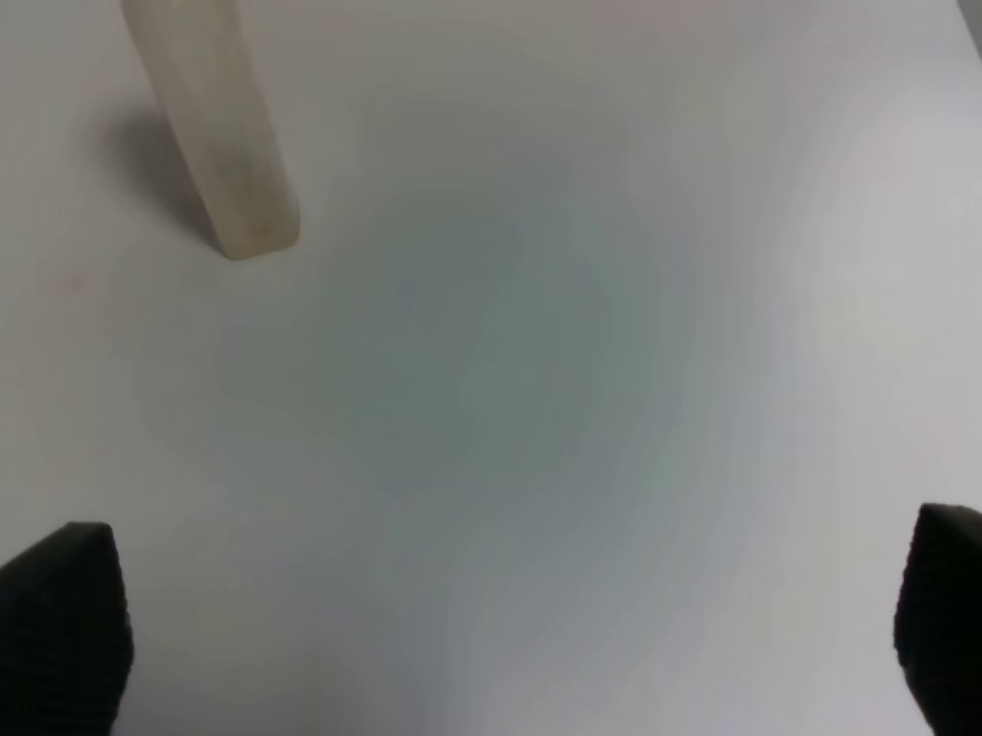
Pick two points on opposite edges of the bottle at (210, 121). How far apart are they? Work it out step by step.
True size ≈ 4.1 cm
Edge pixels: (173, 133), (264, 105)
Apparent size = sqrt((264 - 173)^2 + (133 - 105)^2) = 95 px
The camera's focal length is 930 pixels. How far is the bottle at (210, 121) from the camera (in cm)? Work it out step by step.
Distance from the camera = focal length * true size / apparent size = 930 * 4.1 / 95 = 40.1 cm
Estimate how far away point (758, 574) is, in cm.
36.5
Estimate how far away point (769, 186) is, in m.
0.50
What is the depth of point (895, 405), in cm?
41.6
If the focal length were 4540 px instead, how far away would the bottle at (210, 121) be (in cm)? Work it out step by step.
Distance from the camera = focal length * true size / apparent size = 4540 * 4.1 / 95 = 195.9 cm
